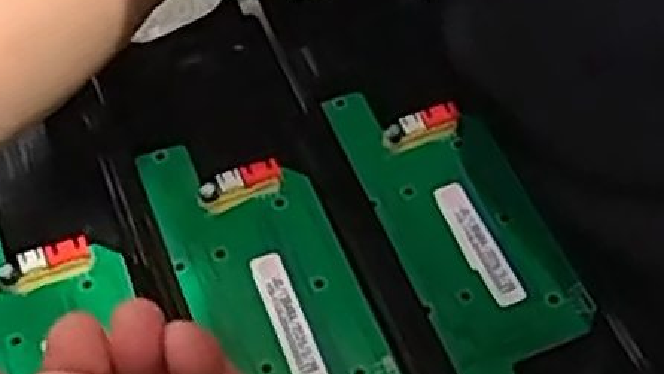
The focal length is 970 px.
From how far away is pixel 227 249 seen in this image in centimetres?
32.1

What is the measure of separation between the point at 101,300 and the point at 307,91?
115mm

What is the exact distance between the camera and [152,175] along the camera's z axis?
1.100 ft

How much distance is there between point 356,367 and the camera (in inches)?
11.73

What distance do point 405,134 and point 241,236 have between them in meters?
0.069

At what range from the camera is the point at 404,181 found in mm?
340

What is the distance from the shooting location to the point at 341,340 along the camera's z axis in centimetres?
30.3

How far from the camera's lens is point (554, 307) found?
12.27 inches

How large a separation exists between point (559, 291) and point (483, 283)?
25 millimetres

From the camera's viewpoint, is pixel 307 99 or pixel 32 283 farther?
pixel 307 99

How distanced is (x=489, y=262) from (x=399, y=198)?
3.8cm

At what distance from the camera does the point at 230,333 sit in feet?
0.997

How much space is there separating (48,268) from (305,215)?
0.086 meters

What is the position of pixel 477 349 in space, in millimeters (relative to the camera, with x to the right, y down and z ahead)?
(46, 51, 303)

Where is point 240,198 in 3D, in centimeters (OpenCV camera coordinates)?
(-3.1, 0.4, 33.0)

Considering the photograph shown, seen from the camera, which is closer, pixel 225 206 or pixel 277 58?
pixel 225 206

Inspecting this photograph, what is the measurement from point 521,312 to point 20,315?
159 mm

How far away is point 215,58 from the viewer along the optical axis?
1.241ft

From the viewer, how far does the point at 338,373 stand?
0.297 m

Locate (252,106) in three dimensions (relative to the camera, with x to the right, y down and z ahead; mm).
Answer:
(-30, -30, 365)

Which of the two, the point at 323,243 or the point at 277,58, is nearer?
the point at 323,243
